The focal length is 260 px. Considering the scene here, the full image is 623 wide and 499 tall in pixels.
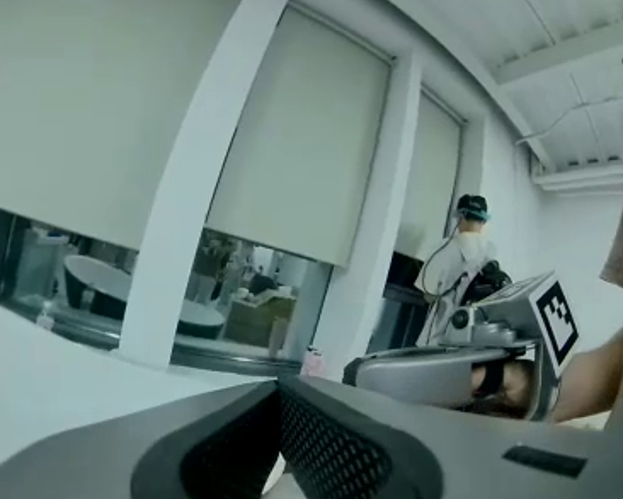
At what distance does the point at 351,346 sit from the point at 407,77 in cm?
154.2

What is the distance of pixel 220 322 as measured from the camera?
1458 mm

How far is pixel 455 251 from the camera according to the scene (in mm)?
1209

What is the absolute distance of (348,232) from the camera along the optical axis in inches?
53.38

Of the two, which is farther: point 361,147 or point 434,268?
point 361,147

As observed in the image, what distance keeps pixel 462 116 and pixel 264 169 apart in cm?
171.4

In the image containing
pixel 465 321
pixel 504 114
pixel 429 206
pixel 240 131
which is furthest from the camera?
pixel 504 114

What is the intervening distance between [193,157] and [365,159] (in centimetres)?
91.9

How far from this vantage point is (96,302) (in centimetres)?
118.5

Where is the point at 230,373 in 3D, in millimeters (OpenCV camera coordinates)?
(-410, 652, 1219)

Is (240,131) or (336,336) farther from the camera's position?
(336,336)

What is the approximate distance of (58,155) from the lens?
723 millimetres

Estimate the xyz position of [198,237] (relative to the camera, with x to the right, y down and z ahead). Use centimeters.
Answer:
(-42.0, -4.5, 89.7)

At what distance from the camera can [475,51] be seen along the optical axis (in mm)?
1395

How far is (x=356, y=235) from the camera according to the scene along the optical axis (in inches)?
54.33

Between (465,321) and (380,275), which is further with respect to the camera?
(380,275)

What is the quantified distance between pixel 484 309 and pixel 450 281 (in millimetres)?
1056

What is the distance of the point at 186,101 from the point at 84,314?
1290 millimetres

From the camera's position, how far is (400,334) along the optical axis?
1850 millimetres

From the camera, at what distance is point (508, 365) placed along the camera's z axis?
5.72 inches

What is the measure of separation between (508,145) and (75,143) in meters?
2.95

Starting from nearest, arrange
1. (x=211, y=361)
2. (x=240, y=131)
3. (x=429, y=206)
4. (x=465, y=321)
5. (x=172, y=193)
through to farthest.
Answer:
(x=465, y=321) < (x=172, y=193) < (x=240, y=131) < (x=211, y=361) < (x=429, y=206)

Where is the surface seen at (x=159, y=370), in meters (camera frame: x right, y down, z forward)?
(-0.572, 0.468, 0.827)
